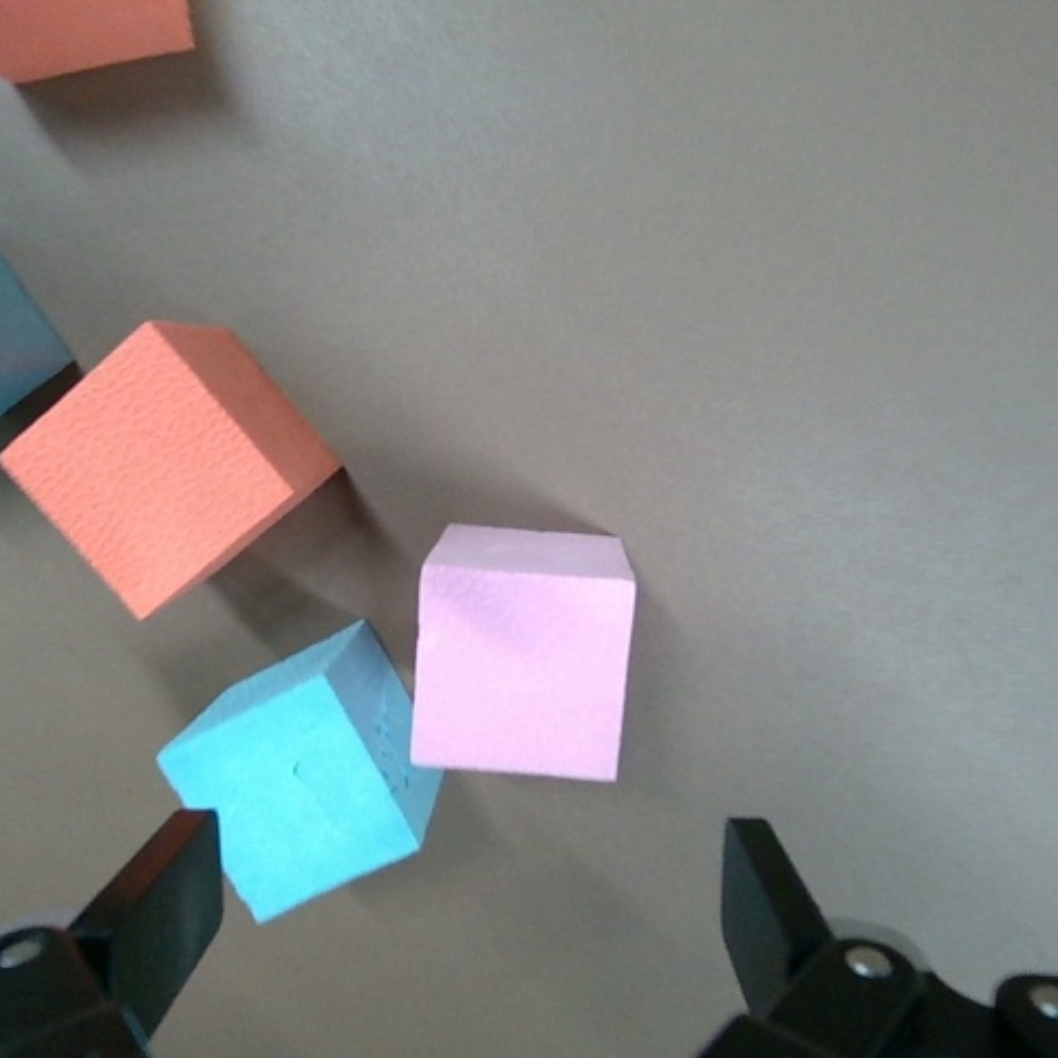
As the camera sees it, on which side, right or left, is the pink block located at (527, 653) free to be touched without a sideways swipe also catching the orange block located at (170, 463)?

Right

Does nudging the pink block located at (527, 653) on its right side, as the camera sees it, move it closer or farther, relative to the light blue block located at (303, 768)?

Closer

If the light blue block located at (303, 768) slid sideways at a constant speed, which way, right or left, would get it out of the photo sooner?

Left

